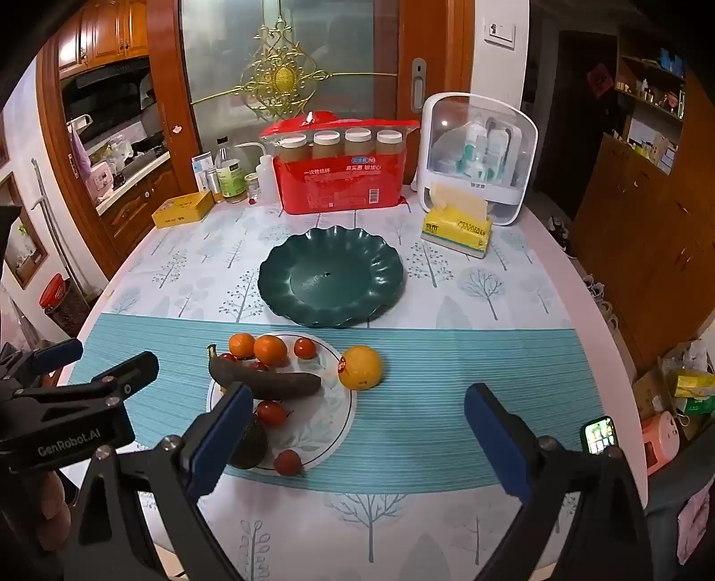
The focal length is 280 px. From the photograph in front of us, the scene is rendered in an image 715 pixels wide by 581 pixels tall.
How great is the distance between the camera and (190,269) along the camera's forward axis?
0.501 meters

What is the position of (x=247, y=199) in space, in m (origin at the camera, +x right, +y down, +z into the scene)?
(-0.324, -0.314, 0.703)

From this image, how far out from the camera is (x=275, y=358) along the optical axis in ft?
1.109

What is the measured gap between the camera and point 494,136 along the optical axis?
503mm

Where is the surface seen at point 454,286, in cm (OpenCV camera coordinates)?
(16.6, -3.6, 45.5)

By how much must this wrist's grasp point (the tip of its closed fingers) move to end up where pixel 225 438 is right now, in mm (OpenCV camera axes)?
(-51, 13, -44)

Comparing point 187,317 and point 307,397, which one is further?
point 187,317

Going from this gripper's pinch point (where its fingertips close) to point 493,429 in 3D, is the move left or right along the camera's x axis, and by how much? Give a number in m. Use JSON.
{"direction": "right", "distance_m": 0.049}

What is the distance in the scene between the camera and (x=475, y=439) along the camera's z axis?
11.26 inches

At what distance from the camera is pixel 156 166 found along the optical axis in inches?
49.48

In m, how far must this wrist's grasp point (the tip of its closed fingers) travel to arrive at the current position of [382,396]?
0.218

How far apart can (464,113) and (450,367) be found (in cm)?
56.2

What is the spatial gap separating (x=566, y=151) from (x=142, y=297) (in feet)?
11.699

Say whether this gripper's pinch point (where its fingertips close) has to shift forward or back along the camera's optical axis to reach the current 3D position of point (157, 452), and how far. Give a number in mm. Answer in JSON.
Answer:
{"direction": "back", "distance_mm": 69}

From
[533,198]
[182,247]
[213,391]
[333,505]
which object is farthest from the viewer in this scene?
[533,198]

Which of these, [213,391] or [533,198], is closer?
[213,391]

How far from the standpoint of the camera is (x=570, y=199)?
2.136 metres

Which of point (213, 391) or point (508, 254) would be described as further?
point (508, 254)

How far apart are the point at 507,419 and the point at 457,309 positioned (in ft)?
1.167

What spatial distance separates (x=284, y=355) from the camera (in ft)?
1.142

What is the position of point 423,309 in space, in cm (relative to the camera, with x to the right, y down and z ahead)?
(10.2, 0.3, 42.4)

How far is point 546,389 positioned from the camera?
32.0cm

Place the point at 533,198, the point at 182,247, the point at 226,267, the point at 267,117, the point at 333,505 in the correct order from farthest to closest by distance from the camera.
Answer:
1. the point at 533,198
2. the point at 267,117
3. the point at 182,247
4. the point at 226,267
5. the point at 333,505

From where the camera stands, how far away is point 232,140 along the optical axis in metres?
0.651

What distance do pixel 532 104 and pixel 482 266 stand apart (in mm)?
3094

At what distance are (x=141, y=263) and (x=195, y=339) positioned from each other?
1.193 ft

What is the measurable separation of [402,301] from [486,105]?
1.618 ft
